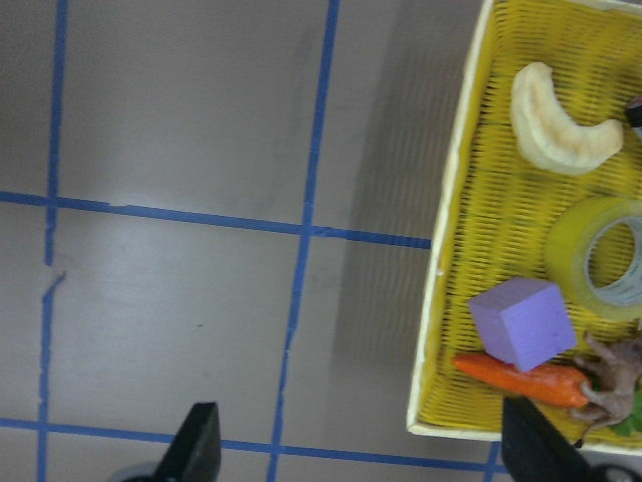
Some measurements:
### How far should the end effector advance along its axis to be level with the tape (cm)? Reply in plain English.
Approx. 26.5 cm.

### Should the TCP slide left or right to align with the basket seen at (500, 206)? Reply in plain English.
Hmm, right.

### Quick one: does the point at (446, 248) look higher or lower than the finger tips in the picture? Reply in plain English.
In the picture, the point at (446, 248) appears higher than the finger tips.

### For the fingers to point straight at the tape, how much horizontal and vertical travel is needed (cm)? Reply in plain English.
You'd go 21.5 cm right and 4.2 cm up.

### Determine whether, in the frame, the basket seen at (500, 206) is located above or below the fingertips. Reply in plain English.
The basket seen at (500, 206) appears above the fingertips in the frame.

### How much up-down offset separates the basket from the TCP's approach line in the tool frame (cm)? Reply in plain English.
Moving 6.2 cm up aligns it.

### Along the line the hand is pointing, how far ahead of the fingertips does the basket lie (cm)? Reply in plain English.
About 30.2 cm.

